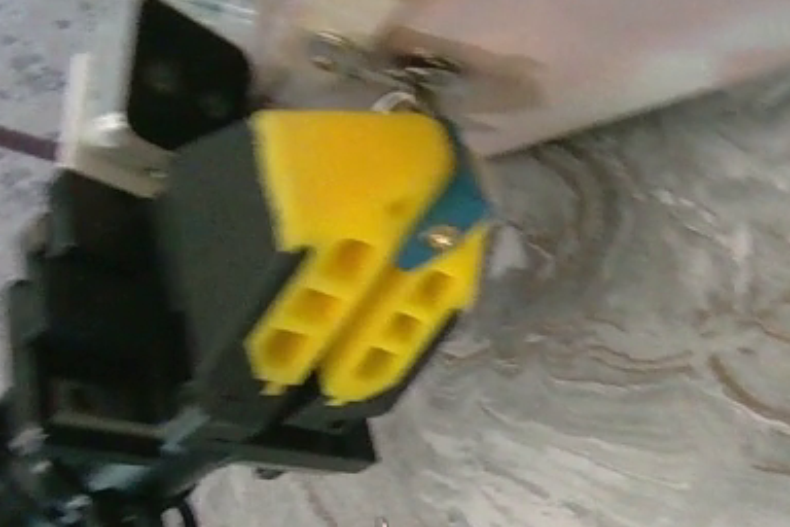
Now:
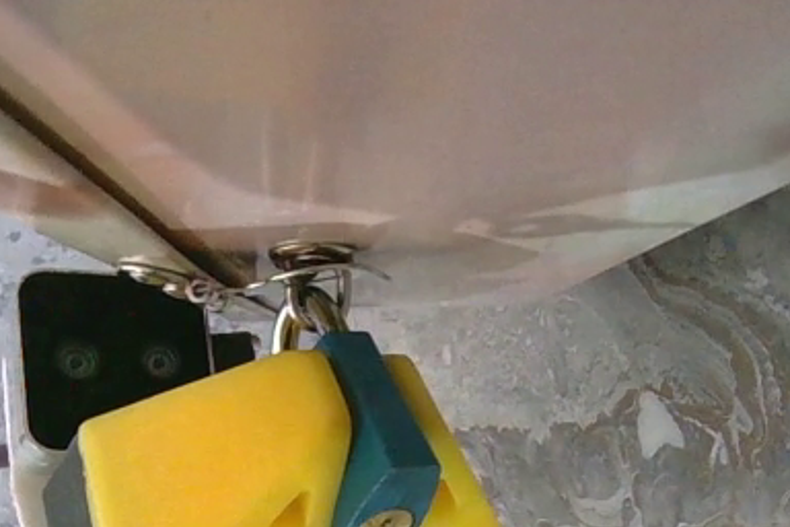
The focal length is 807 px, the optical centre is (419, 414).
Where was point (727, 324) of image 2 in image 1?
[579, 173]
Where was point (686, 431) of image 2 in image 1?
[528, 255]
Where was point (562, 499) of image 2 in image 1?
hidden
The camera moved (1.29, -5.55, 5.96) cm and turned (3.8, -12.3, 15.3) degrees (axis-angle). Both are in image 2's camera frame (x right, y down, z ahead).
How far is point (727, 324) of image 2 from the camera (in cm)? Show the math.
Match in image 1: (579, 173)
Lens distortion: small
Without the rotation = (579, 173) rotated by (-3.8, 12.3, -15.3) degrees = (695, 159)
Shift in y = 159 - 324 = -165 px
Pixels from centre = 159 - 414 = -255 px
Depth = (focal length * move down - pixels from centre * move ahead) / shift = (807 * (-5.55) - (-255) * 5.96) / (-165) = (-4478.85 - (-1519.8)) / (-165) = -2959.05 / (-165) = 17.9 cm
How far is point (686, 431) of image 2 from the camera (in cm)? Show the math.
Match in image 1: (528, 255)
Lens distortion: small
Without the rotation = (528, 255) rotated by (-3.8, 12.3, -15.3) degrees = (666, 256)
Shift in y = 256 - 431 = -175 px
Pixels from centre = 256 - 414 = -158 px
Depth = (focal length * move down - pixels from centre * move ahead) / shift = (807 * (-5.55) - (-158) * 5.96) / (-175) = (-4478.85 - (-941.68)) / (-175) = -3537.17 / (-175) = 20.2 cm
